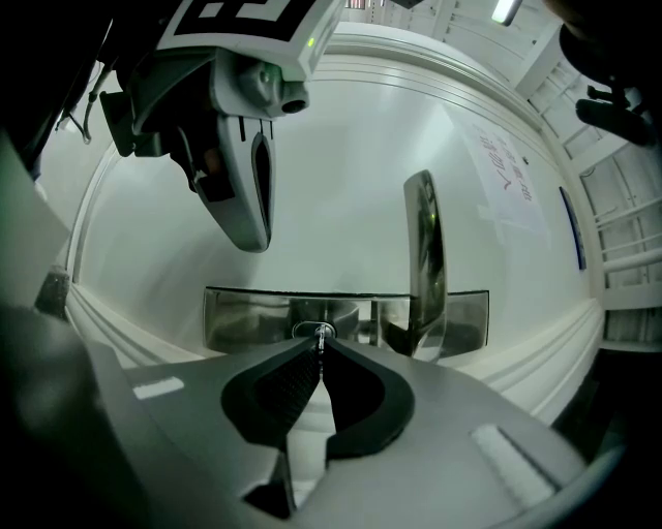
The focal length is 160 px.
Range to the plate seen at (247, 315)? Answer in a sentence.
The range from the camera to the plate seen at (247, 315) is 0.141m.
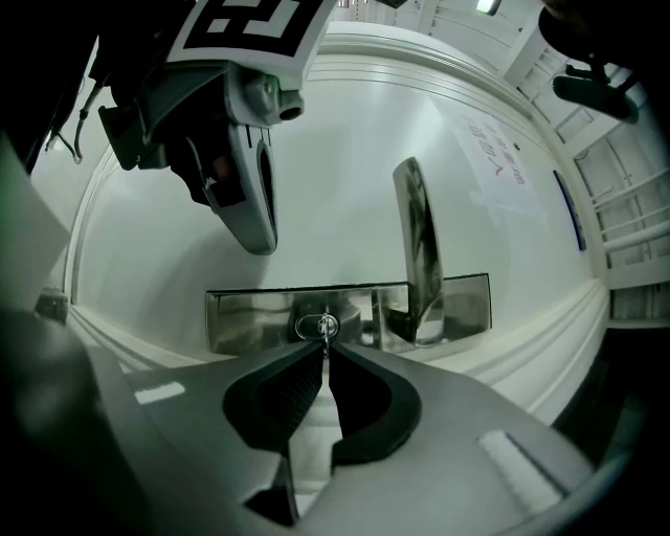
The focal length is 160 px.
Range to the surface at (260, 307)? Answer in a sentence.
The range from the camera to the surface at (260, 307) is 0.145m.
